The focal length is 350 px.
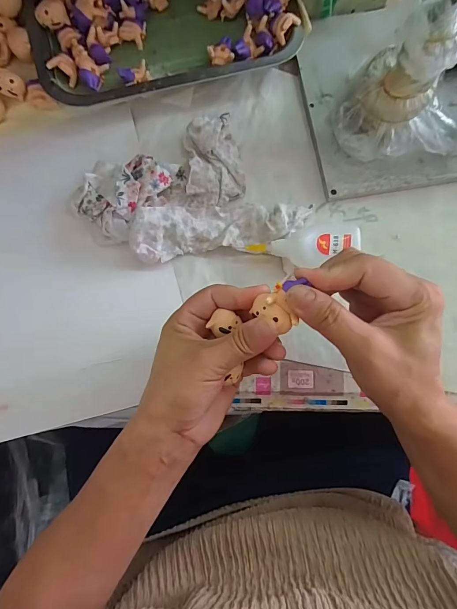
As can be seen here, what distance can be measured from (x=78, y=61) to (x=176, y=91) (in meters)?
0.095

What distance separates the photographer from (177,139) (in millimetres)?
357

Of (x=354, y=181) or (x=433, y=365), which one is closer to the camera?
(x=433, y=365)

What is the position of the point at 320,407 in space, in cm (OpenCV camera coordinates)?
(8.7, 9.7, 32.9)

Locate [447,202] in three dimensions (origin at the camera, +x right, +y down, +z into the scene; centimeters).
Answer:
(22.2, -10.3, 35.5)

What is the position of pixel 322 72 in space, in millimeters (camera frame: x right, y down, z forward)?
(99, -246, 371)

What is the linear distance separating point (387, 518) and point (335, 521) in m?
0.104

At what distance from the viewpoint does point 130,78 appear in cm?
34.1

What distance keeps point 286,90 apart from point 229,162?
0.355 ft

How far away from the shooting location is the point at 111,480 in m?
0.240

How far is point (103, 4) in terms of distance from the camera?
34.2 cm

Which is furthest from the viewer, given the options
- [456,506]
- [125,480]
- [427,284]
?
[456,506]

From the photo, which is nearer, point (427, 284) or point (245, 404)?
point (427, 284)

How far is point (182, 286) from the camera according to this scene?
0.334 m

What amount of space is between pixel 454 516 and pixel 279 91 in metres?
0.418

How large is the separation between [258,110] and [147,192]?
0.494 ft

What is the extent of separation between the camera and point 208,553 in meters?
0.308

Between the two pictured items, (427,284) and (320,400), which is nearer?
(427,284)

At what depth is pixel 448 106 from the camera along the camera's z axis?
359 mm

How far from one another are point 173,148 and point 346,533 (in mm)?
395

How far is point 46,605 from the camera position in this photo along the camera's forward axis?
24.4cm

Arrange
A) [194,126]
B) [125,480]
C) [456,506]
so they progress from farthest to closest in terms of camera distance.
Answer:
[194,126], [456,506], [125,480]

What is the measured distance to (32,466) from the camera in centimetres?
63.2
